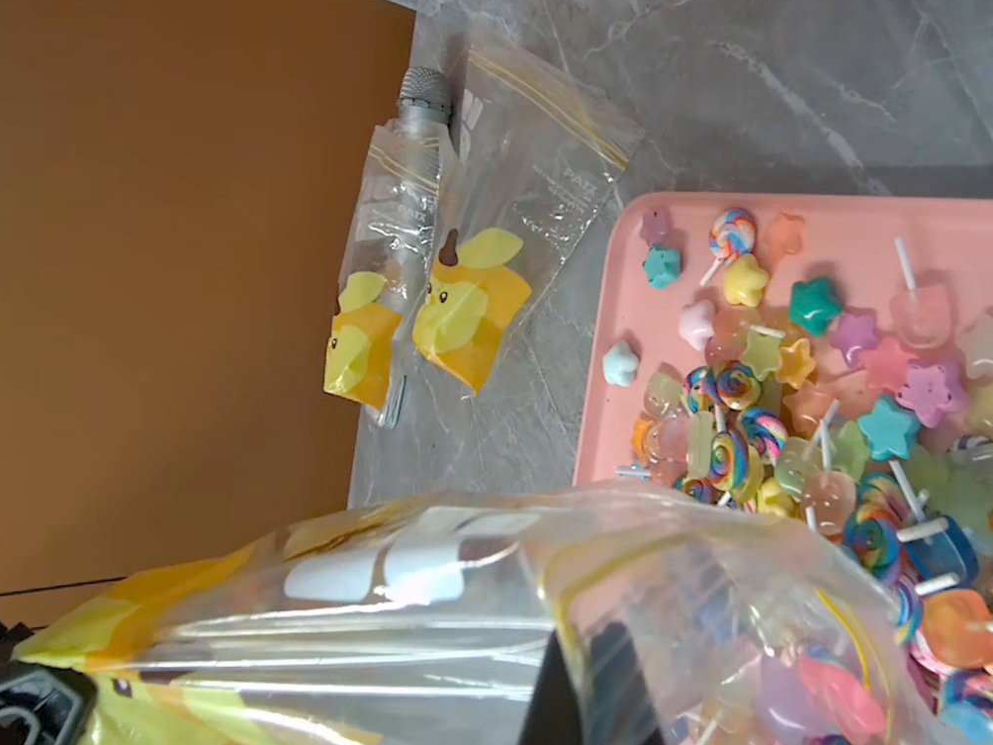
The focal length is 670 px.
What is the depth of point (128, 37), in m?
0.596
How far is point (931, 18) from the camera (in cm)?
27.4
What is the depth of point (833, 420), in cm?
27.4
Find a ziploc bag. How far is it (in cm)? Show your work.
Location: (550, 139)
Edges: (412, 337), (567, 76)
Apparent size = √((567 - 412)² + (337 - 76)²) = 304 px
True size ≈ 19.5 cm
Distance from the camera = focal length × true size / apparent size = 670 × 19.5 / 304 = 43.0 cm
